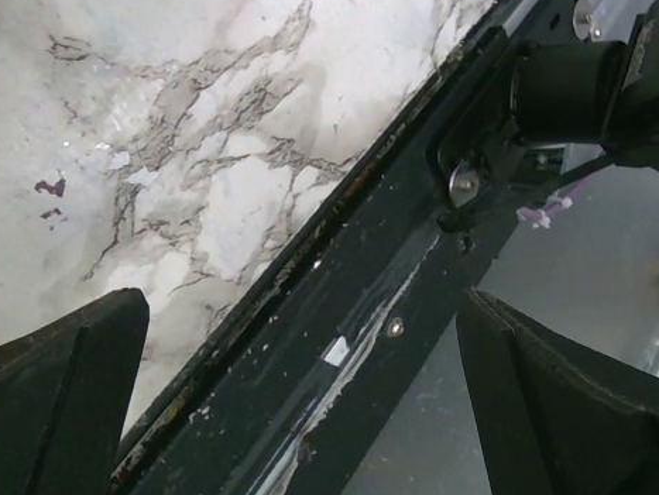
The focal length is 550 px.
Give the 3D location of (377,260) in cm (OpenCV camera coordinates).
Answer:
(2.7, 0.7, 31.4)

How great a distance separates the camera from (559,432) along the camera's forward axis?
0.282ft

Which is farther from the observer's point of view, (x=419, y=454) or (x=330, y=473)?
(x=419, y=454)

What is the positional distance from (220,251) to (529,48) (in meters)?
0.24

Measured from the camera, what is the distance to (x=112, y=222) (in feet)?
0.67

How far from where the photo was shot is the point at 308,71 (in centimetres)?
25.4

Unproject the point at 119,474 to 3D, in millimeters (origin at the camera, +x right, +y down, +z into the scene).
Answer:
(-88, 95, 231)

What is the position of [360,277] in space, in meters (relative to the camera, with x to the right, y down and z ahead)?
(0.017, 0.016, 0.307)

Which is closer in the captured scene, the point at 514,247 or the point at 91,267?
the point at 91,267

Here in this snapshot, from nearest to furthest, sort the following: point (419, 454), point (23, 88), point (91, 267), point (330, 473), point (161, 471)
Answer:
point (23, 88), point (91, 267), point (161, 471), point (330, 473), point (419, 454)

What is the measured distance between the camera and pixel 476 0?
33.2 cm

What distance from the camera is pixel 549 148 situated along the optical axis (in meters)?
0.41

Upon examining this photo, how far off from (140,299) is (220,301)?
104mm

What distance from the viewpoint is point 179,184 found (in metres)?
0.22

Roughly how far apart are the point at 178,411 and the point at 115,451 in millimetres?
123

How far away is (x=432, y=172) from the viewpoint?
1.087 feet

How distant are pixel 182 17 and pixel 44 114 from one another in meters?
0.06

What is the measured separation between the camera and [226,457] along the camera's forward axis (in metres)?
0.27

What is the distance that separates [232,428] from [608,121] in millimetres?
260

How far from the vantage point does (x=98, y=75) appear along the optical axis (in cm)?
19.1

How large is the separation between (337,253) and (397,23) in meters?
0.12

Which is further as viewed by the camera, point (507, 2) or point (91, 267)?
point (507, 2)

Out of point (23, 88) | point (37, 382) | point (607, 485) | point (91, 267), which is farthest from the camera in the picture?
point (91, 267)
